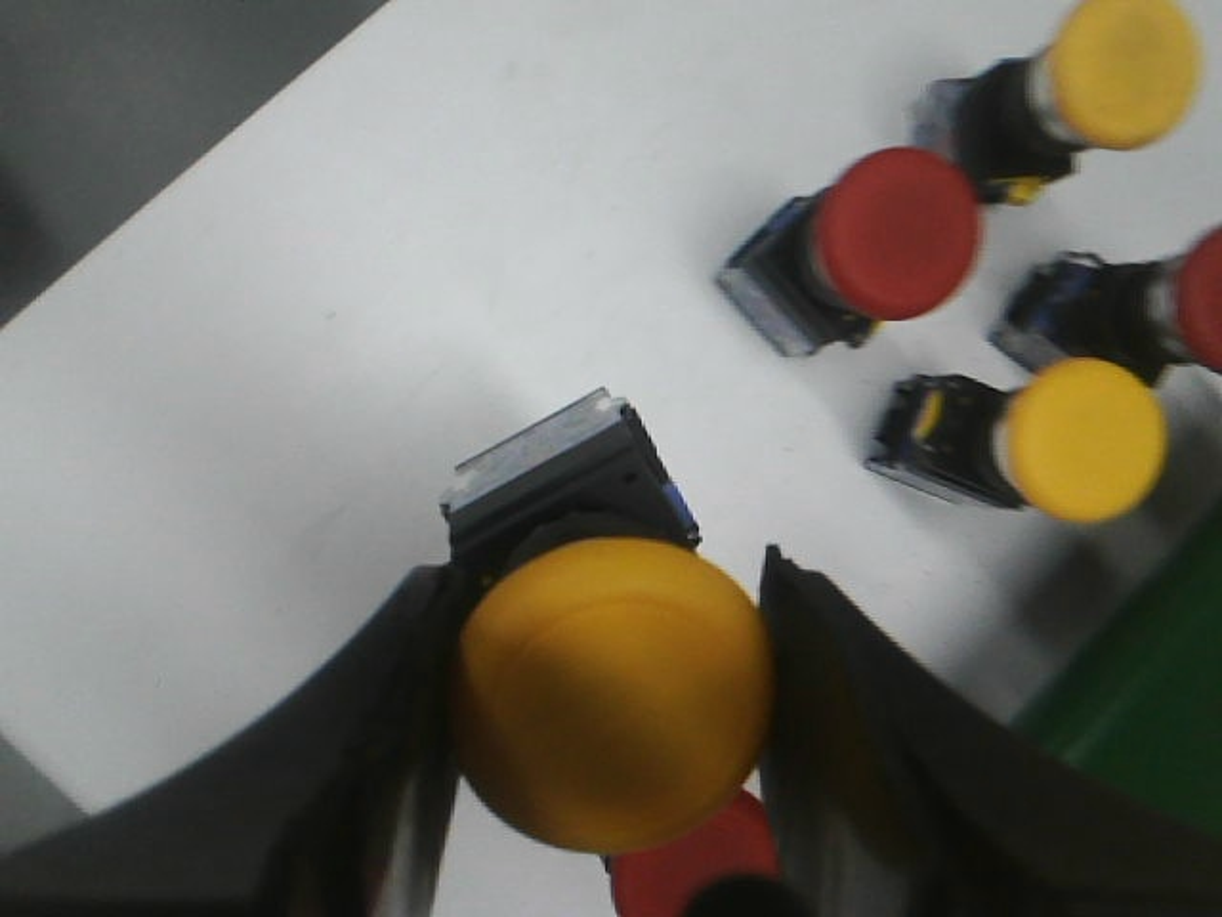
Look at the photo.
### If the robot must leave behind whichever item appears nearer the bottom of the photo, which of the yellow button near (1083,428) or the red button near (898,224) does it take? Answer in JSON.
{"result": "the red button"}

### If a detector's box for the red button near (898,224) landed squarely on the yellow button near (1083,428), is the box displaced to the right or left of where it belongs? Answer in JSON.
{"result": "right"}

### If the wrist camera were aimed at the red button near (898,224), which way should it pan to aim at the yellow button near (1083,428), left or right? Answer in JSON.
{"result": "right"}

